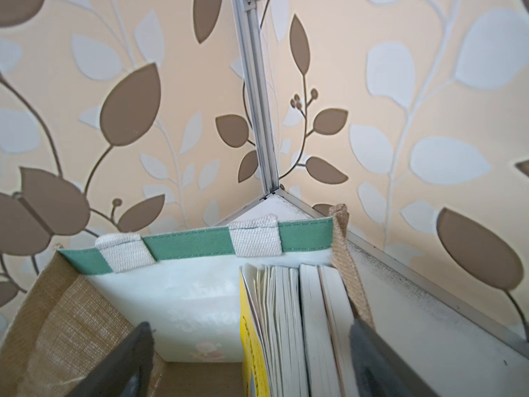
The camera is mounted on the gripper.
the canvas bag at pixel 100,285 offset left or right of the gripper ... 14.5 centimetres left
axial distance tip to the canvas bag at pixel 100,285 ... 11.0 centimetres
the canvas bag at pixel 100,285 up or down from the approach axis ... down
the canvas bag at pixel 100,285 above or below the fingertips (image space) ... above
